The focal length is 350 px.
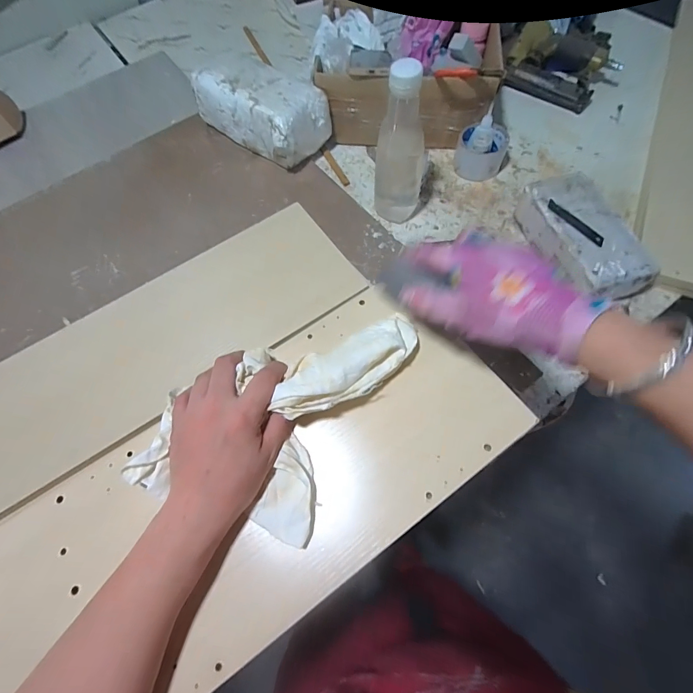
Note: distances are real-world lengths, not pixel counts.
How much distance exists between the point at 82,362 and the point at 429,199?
24.01 inches

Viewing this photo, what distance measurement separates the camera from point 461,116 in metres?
0.653

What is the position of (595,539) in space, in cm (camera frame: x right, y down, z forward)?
(80.7, 62.6, 114.5)

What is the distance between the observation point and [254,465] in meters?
0.272

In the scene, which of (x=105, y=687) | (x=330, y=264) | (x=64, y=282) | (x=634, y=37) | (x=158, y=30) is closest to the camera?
(x=105, y=687)

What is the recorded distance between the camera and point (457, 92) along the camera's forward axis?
0.603 m

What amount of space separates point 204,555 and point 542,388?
1.457 ft

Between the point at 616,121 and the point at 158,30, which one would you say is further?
the point at 158,30

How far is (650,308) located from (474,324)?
1.480ft

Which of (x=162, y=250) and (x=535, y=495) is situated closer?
(x=162, y=250)

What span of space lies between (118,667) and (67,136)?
0.973m

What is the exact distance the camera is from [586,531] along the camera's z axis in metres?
1.176

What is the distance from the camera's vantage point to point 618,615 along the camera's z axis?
1.022m

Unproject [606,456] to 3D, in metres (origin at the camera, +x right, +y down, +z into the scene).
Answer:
(0.860, 0.366, 1.172)

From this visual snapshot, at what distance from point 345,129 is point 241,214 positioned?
10.79 inches

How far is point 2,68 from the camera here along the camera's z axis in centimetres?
89.1

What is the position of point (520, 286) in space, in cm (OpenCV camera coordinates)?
(12.2, -4.2, 24.8)

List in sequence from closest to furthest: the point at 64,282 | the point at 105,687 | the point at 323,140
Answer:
1. the point at 105,687
2. the point at 64,282
3. the point at 323,140

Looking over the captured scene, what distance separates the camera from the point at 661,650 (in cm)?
92.3

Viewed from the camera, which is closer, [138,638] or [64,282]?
[138,638]

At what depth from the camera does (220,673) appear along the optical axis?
0.820ft

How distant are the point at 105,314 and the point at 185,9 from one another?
0.979 m

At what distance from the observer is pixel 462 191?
652 mm
